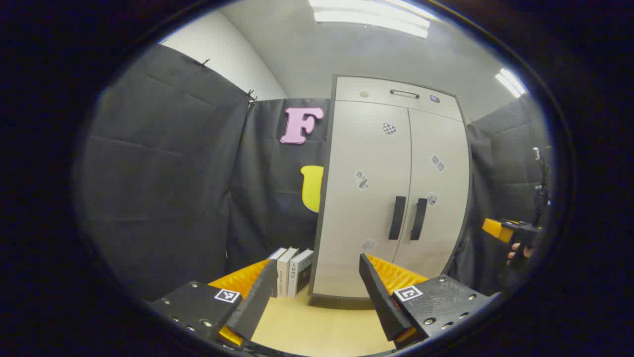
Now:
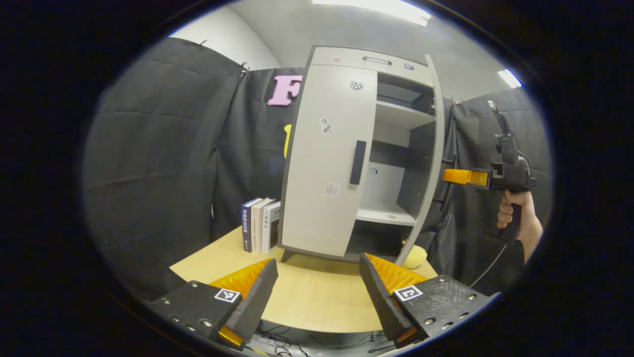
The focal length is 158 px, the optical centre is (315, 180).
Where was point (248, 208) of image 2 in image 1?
[274, 260]
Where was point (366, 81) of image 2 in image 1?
[397, 121]
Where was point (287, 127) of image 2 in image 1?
[304, 169]
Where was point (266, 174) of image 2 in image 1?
[284, 221]
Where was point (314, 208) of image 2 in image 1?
[350, 262]
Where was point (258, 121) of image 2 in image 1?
[272, 161]
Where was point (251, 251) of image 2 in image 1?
[276, 297]
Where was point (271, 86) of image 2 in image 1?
[283, 120]
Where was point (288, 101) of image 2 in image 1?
[302, 139]
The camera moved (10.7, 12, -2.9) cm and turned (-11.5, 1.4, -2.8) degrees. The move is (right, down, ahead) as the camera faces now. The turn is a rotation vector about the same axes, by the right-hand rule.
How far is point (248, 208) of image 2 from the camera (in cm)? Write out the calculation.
Same point in image 1: (274, 260)
Lens distortion: too large to triangulate
Depth ≈ 69.3 cm
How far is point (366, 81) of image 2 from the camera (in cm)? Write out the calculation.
Same point in image 1: (397, 121)
Lens distortion: too large to triangulate
Depth ≈ 47.8 cm
